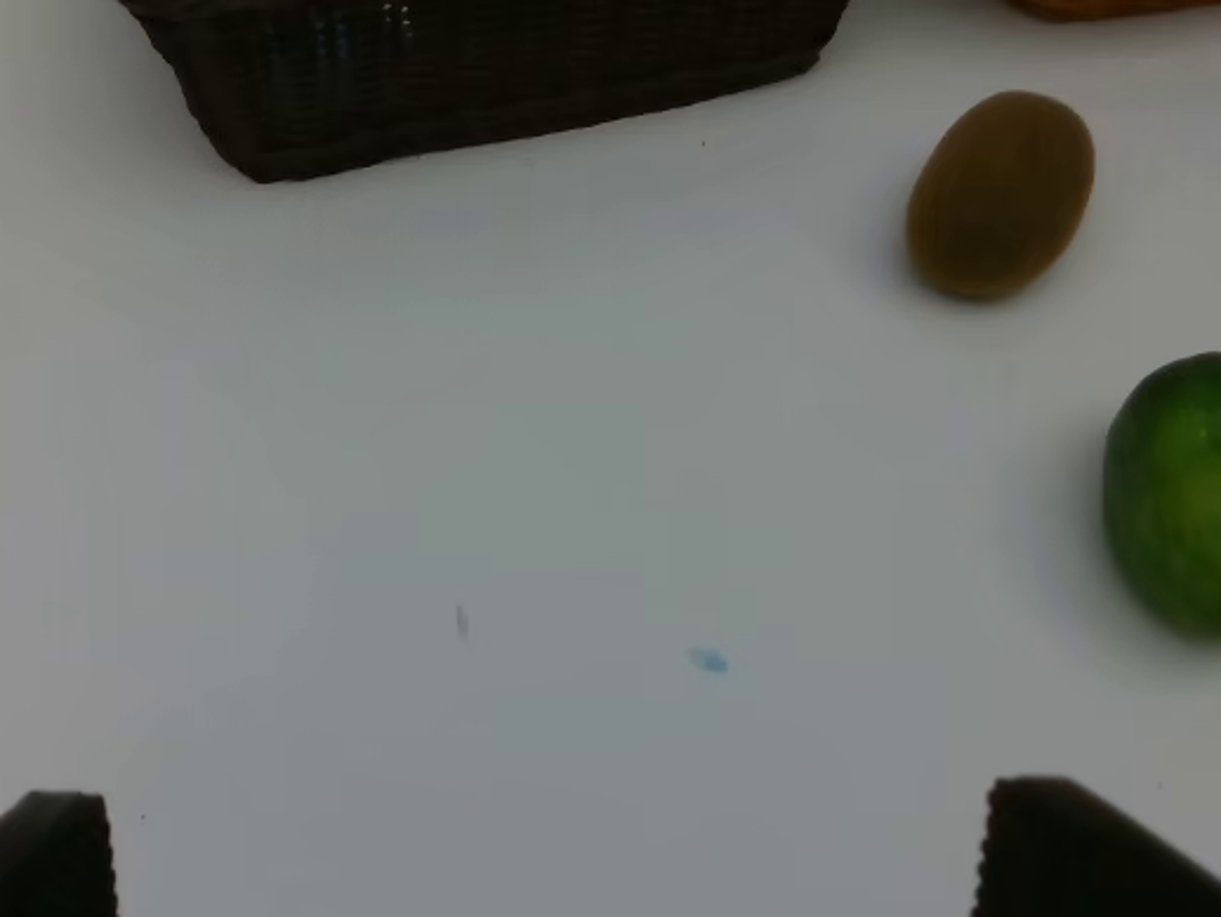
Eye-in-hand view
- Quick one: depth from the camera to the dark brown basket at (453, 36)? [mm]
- Around 478 mm.
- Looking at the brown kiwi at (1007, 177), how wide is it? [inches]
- Close to 2.1 in.
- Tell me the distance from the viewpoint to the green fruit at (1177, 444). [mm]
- Somewhere near 386 mm.
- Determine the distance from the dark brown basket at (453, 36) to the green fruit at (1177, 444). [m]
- ~0.258 m
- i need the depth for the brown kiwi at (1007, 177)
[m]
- About 0.464 m from the camera.
